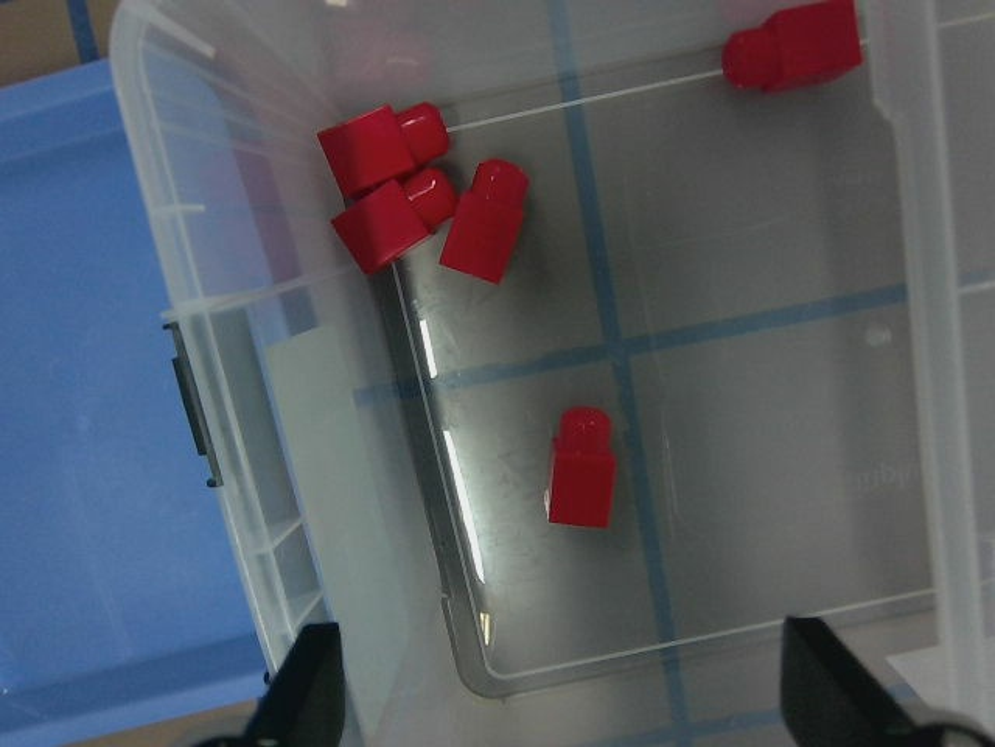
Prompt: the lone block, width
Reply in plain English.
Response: Close to 33 mm.

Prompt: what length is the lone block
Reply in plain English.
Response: That's around 62 mm.

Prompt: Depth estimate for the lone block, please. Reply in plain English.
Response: Maybe 361 mm.

